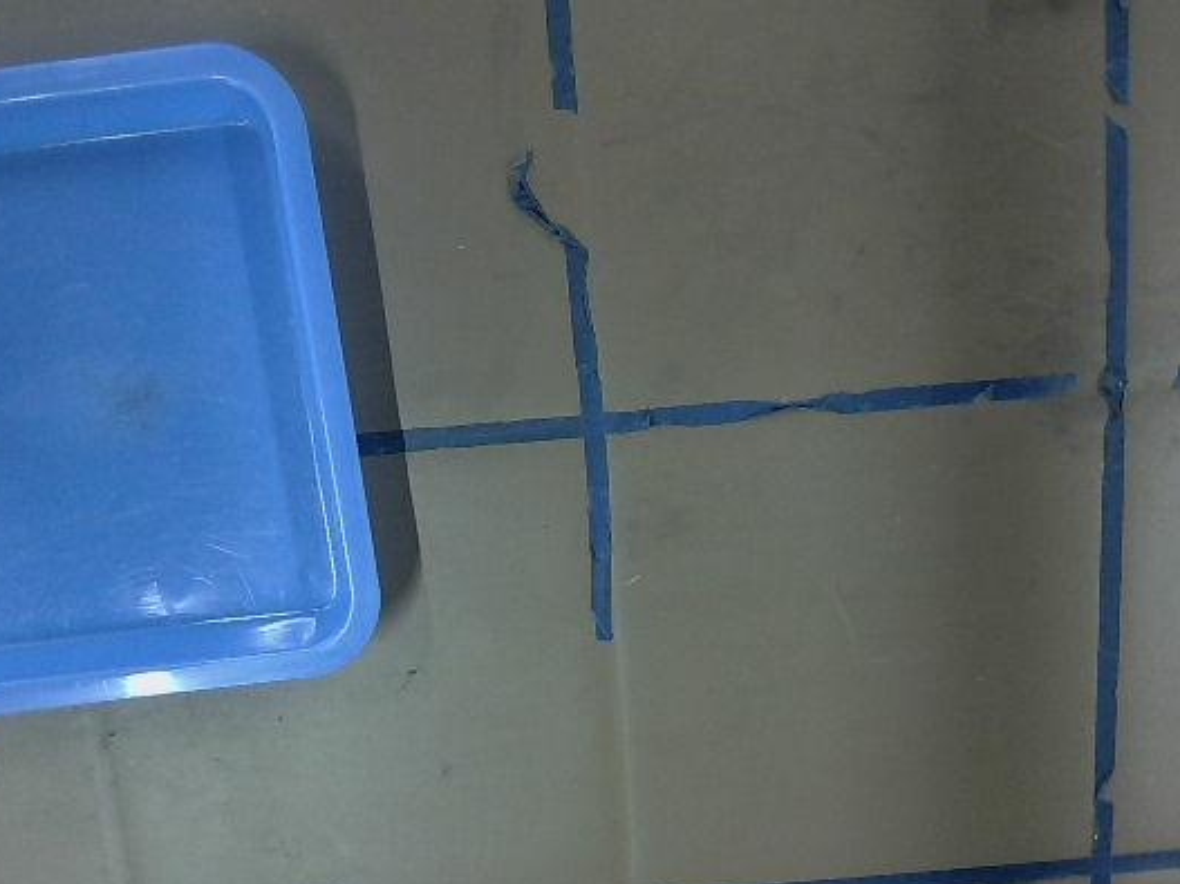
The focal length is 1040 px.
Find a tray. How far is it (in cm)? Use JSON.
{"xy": [88, 403], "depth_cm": 46.2}
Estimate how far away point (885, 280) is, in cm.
45.8
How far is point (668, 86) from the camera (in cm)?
44.1
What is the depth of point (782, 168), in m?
0.448
